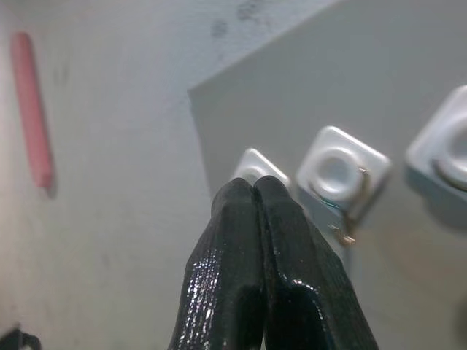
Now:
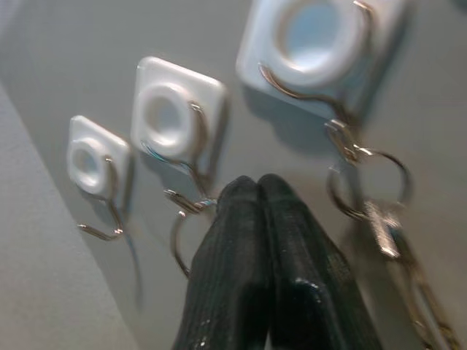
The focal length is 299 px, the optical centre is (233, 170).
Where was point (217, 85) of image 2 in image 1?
[386, 161]
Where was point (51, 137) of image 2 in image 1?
[221, 157]
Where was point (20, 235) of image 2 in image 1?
[161, 219]
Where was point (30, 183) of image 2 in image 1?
[187, 183]
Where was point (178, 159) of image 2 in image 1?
[335, 203]
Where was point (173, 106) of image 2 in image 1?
[344, 166]
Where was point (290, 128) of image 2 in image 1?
[441, 207]
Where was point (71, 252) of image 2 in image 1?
hidden
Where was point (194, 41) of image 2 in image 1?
[375, 126]
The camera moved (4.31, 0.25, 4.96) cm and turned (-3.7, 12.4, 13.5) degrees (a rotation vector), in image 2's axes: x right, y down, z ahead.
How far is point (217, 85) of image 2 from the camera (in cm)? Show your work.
Match in image 1: (386, 161)
Lens distortion: small
Without the rotation = (386, 161) rotated by (3.7, -12.4, -13.5) degrees = (305, 117)
Disparity in x = 305 − 217 = 88 px
Pixels from centre = 305 − 233 = 72 px
Depth = (focal length × move right − pixels from centre × move ahead) ÷ disparity = (299 × 4.31 − 72 × 4.96) ÷ 88 = (1288.69 − 357.12) ÷ 88 = 931.57 ÷ 88 = 10.6 cm
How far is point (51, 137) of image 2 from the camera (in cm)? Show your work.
Match in image 1: (221, 157)
Lens distortion: small
Without the rotation = (221, 157) rotated by (3.7, -12.4, -13.5) degrees = (150, 148)
Disparity in x = 150 − 51 = 99 px
Pixels from centre = 150 − 233 = -83 px
Depth = (focal length × move right − pixels from centre × move ahead) ÷ disparity = (299 × 4.31 − (-83) × 4.96) ÷ 99 = (1288.69 − (-411.68)) ÷ 99 = 1700.37 ÷ 99 = 17.2 cm
